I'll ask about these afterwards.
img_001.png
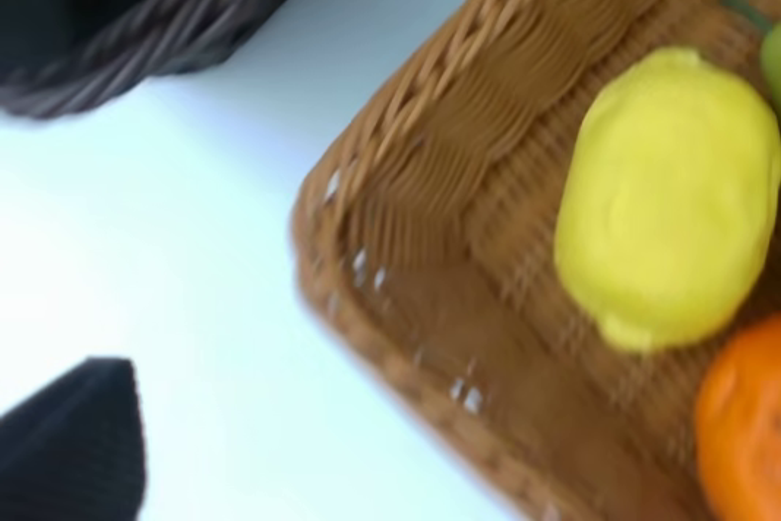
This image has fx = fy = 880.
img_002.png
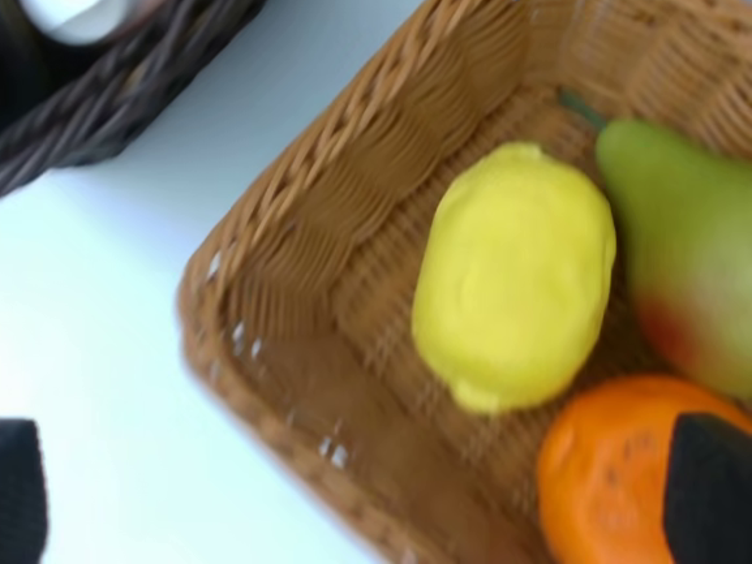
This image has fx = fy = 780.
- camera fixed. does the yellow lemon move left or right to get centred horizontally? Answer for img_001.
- Left
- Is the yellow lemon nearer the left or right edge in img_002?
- Right
